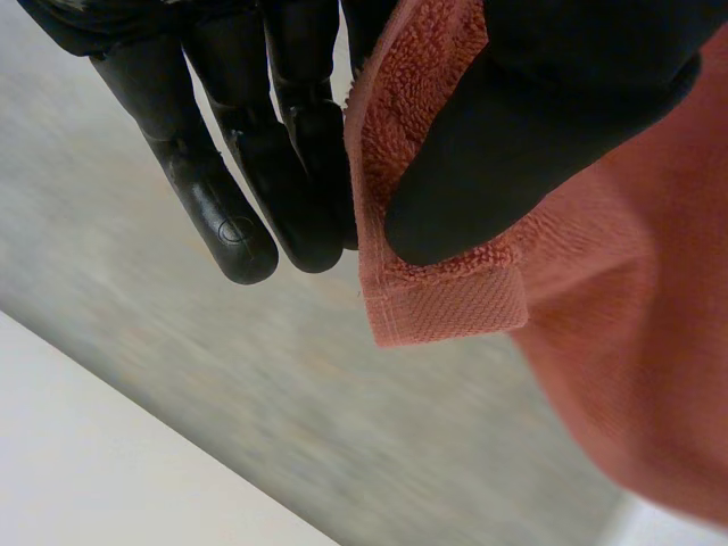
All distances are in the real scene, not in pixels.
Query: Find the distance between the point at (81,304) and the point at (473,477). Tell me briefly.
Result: Best guess: 22.5 inches.
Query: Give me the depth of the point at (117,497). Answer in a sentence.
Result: It's 20.2 inches away.
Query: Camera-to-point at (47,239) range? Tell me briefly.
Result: Looks like 24.6 inches.
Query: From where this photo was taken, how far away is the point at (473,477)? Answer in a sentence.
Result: The camera is 21.8 inches from the point at (473,477).
